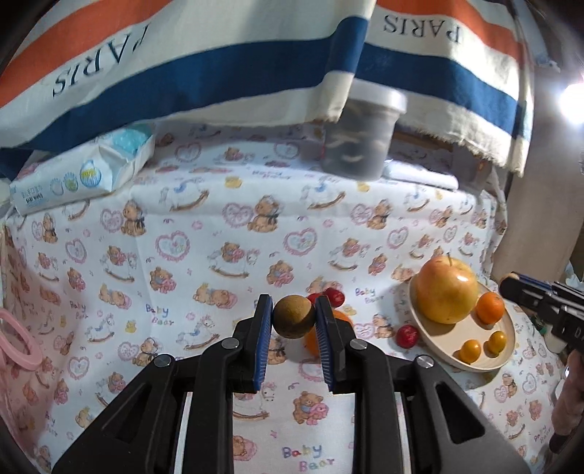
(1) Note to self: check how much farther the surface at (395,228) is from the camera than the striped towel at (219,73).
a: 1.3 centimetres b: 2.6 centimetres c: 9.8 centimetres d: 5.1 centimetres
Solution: c
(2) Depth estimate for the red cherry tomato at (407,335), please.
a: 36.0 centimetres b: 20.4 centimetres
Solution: b
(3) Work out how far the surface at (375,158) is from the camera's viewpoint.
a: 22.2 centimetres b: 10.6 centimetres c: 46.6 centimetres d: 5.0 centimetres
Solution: a
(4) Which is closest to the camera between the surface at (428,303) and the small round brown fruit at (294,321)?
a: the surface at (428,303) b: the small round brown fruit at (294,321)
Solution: b
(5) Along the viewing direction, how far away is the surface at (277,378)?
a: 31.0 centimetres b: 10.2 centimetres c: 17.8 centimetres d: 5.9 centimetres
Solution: c
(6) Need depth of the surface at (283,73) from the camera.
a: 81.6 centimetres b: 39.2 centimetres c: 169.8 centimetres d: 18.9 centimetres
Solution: d
